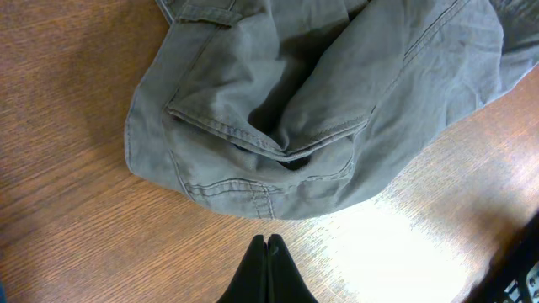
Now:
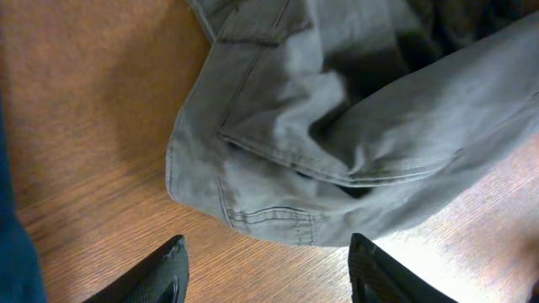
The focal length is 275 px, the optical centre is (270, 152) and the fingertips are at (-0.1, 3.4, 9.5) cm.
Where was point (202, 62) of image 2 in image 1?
[160, 43]
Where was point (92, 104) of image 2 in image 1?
[47, 93]
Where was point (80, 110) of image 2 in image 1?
[34, 99]
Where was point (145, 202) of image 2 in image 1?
[108, 191]
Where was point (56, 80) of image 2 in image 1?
[4, 67]
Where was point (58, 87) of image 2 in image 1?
[7, 75]
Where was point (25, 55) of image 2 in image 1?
out of view
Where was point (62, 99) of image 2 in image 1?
[13, 87]
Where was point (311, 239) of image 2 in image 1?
[269, 211]
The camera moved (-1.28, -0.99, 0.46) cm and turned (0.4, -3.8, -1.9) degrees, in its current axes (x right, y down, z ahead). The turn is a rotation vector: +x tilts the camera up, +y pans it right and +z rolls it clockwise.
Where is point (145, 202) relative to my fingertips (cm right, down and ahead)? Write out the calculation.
Match in image 1: (108, 191)
Lens distortion: small
Corrected for the turn = (108, 191) rotated by (-0.4, 3.8, 1.9) degrees = (130, 187)
Disparity in x = 130 - 145 = -15 px
Pixels from centre = 130 - 270 = -140 px
Depth = (focal length * move right - pixels from centre * move ahead) / disparity = (275 * (-1.28) - (-140) * 0.46) / (-15) = (-352 - (-64.4)) / (-15) = -287.6 / (-15) = 19.2 cm
Right of the camera = (x - centre x) * depth / focal length = (145 - 270) * 19.2 / 275 = -8.7 cm
Down from the camera = (y - centre y) * depth / focal length = (202 - 152) * 19.2 / 275 = 3.5 cm
Offset = (right, down, depth) - fingertips = (-8.7, 3.5, 19.2) - (-0.1, 3.4, 9.5) = (-8.6, 0.1, 9.7) cm
Between the fingers? no
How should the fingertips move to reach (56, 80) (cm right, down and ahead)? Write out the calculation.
Match in image 1: (4, 67)
Lens distortion: small, but there's too little parallax to triangulate reliably
Depth: about 16.9 cm
Right of the camera: about -13.4 cm
Down from the camera: about -4.5 cm
Offset = (right, down, depth) - fingertips = (-13.4, -4.5, 16.9) - (-0.1, 3.4, 9.5) = (-13.3, -7.9, 7.4) cm
Between the fingers? no
